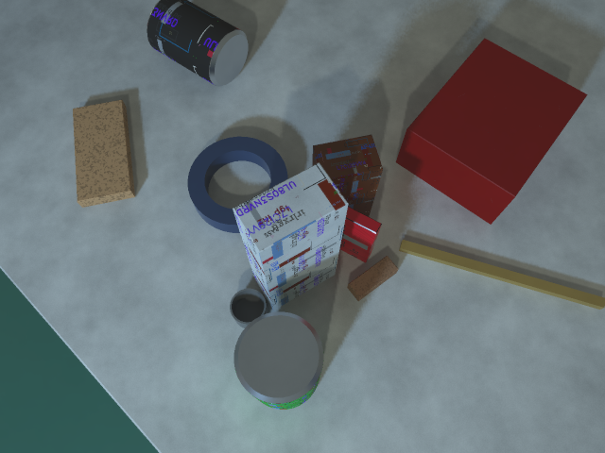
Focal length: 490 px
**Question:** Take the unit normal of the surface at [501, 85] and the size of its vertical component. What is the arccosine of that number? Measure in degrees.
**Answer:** about 0 degrees

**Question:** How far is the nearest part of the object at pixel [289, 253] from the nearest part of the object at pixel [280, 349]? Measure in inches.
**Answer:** about 1.0 inches

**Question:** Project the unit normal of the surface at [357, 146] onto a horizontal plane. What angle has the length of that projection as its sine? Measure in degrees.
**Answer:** about 0 degrees

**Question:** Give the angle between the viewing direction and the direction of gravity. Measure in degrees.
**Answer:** about 23 degrees

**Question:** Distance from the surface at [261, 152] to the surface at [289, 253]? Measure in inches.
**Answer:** about 8.4 inches

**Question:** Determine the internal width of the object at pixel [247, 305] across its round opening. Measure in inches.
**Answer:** about 1.3 inches

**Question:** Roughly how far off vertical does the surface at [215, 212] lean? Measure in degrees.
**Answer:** about 90 degrees

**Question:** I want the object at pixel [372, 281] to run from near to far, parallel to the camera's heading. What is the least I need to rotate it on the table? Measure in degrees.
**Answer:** about 54 degrees

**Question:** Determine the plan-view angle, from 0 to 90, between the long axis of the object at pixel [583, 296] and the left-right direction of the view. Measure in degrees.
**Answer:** about 18 degrees

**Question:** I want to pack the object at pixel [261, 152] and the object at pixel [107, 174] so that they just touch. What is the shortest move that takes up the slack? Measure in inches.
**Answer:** about 2.6 inches

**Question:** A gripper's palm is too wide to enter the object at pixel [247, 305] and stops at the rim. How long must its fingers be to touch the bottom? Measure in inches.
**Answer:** about 1.0 inches

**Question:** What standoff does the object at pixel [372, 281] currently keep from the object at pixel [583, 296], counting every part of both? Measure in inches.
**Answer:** about 0.8 inches

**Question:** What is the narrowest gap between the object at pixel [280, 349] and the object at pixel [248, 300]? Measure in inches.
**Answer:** about 0.6 inches

